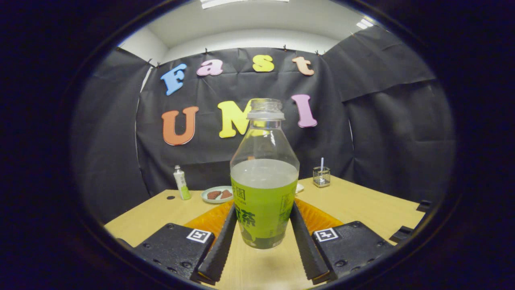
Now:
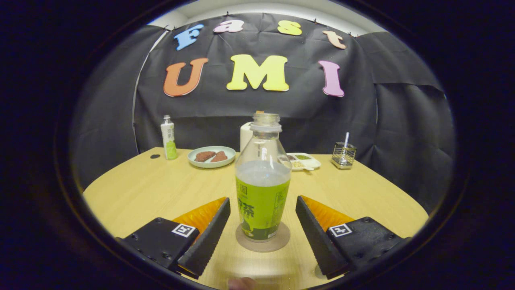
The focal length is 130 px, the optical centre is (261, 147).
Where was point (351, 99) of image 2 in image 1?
[324, 123]
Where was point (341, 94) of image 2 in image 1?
[314, 123]
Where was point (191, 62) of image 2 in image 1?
[183, 110]
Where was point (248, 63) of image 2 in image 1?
[233, 110]
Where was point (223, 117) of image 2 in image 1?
[221, 161]
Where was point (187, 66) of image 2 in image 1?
[180, 115]
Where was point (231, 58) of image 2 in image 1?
[218, 105]
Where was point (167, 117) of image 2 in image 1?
[177, 166]
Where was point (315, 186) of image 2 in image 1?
hidden
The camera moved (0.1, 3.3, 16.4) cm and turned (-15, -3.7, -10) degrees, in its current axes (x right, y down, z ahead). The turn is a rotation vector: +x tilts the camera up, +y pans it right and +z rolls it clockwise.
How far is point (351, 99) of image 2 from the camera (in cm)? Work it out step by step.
Same point in image 1: (324, 123)
Lens distortion: too large to triangulate
Depth: about 63.0 cm
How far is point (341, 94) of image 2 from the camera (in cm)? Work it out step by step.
Same point in image 1: (314, 123)
Lens distortion: too large to triangulate
Depth: about 62.7 cm
